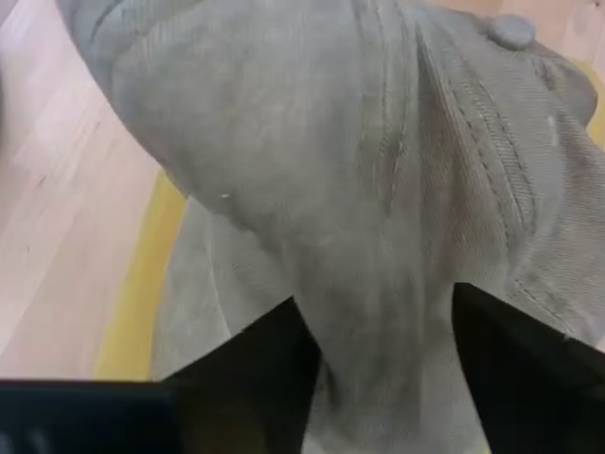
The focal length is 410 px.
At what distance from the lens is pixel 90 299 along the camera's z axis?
213 millimetres

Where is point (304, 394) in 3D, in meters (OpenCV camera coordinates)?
(0.001, 0.034, 0.082)

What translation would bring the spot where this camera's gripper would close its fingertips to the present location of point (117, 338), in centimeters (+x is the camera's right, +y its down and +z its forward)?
(-11.0, 3.5, 10.0)

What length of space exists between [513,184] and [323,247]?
0.194ft

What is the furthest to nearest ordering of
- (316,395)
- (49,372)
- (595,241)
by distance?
(49,372), (595,241), (316,395)

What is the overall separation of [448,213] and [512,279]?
0.093 ft

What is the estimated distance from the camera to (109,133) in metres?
0.237

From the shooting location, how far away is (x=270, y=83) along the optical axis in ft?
0.337

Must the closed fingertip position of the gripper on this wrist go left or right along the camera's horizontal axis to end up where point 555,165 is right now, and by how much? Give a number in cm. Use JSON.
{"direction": "right", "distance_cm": 5.8}

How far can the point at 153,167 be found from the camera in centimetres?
23.3

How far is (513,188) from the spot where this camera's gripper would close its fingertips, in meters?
0.050

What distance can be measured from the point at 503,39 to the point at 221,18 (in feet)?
0.325

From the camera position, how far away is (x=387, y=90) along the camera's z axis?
0.348ft

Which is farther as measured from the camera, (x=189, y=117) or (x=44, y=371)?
(x=44, y=371)

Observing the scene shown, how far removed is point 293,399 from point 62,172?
0.211m

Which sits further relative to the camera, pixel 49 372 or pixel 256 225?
pixel 49 372

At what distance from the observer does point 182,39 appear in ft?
0.340

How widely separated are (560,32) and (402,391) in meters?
0.290

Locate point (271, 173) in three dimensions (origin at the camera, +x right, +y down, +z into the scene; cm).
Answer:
(-0.7, -1.3, 9.9)

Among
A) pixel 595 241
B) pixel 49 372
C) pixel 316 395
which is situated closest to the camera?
pixel 316 395

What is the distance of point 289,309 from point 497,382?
42mm

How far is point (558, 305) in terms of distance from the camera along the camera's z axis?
0.115 meters

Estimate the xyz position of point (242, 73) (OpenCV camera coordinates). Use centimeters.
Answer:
(-1.5, -3.8, 10.3)

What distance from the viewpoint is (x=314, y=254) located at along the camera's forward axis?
93 mm

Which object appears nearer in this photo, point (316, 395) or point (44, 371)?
point (316, 395)

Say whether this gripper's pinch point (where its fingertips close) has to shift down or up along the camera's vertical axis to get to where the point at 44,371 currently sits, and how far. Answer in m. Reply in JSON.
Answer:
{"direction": "down", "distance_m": 0.049}

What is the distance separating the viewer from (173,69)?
10.4 cm
